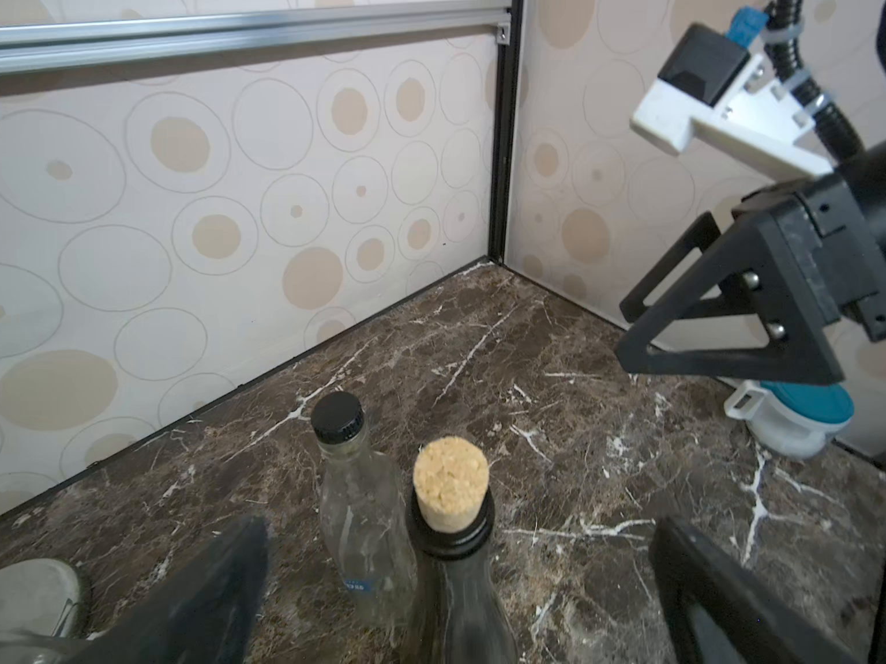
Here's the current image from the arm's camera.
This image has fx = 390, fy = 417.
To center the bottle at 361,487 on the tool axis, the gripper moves 6 centimeters to the left and 12 centimeters down.
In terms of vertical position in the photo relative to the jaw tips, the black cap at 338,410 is further up.
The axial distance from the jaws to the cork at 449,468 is 2 centimeters.
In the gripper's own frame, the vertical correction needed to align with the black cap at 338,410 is 6 centimeters down.
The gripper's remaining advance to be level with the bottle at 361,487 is 11 centimeters.
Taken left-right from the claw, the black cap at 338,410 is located 7 centimeters to the left.
